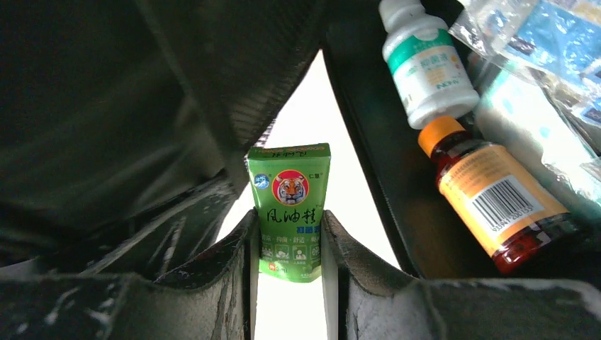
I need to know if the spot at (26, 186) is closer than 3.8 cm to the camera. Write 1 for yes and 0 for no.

0

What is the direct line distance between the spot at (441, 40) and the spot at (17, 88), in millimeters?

~215 mm

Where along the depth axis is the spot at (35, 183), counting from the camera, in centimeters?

~9.5 cm

